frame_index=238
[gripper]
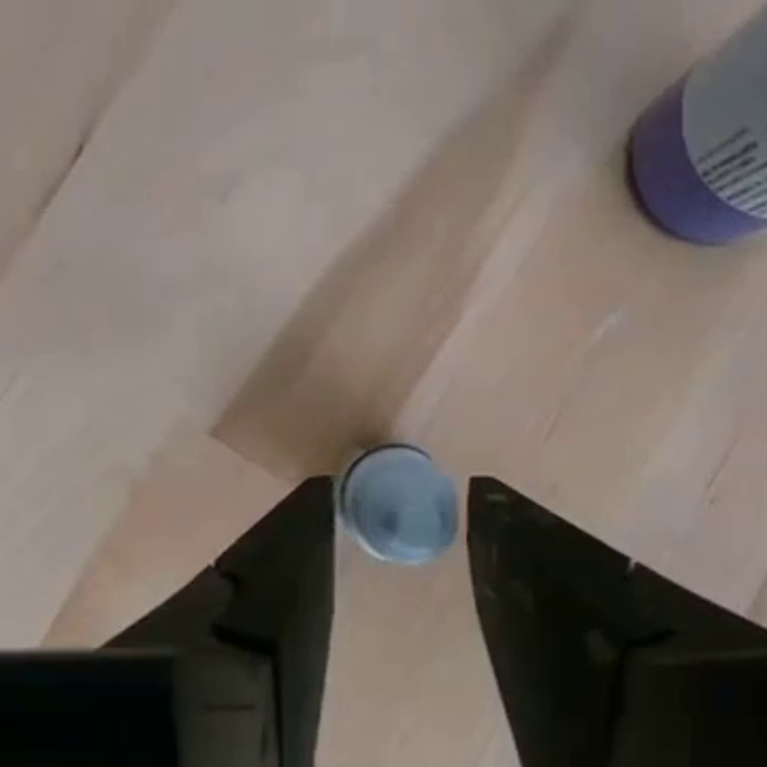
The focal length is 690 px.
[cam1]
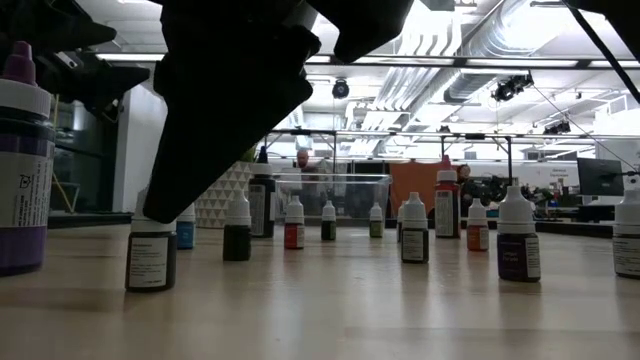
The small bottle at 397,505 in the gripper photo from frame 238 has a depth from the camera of 10.8 centimeters.
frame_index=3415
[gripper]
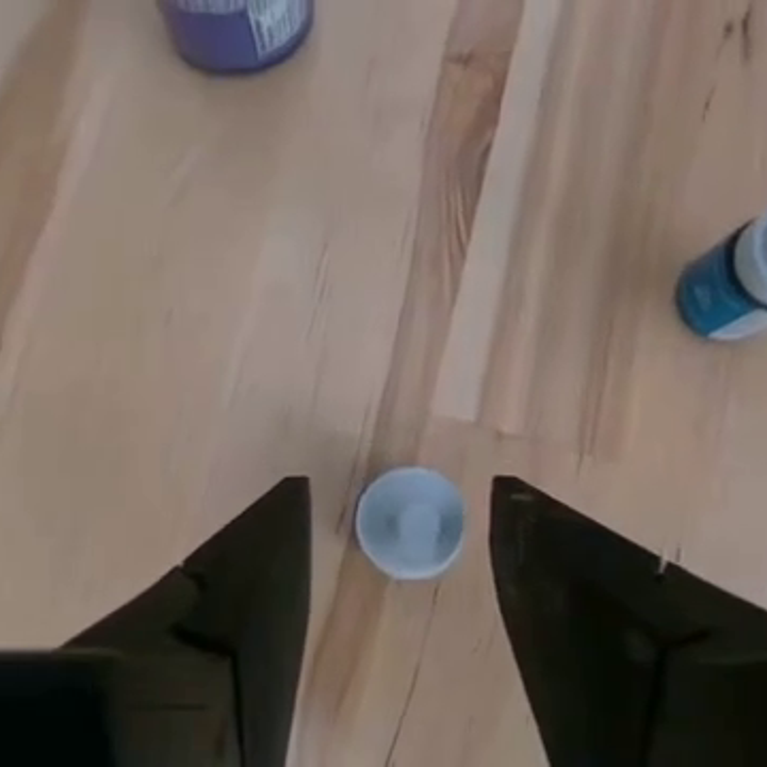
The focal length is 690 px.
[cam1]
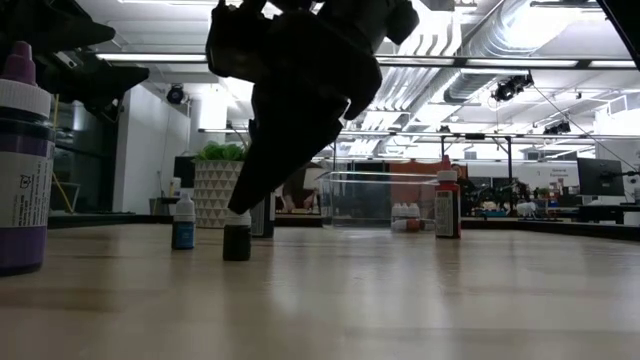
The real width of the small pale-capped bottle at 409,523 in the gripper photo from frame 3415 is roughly 1.7 centimeters.
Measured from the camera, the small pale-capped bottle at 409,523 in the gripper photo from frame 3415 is 10.5 centimeters away.
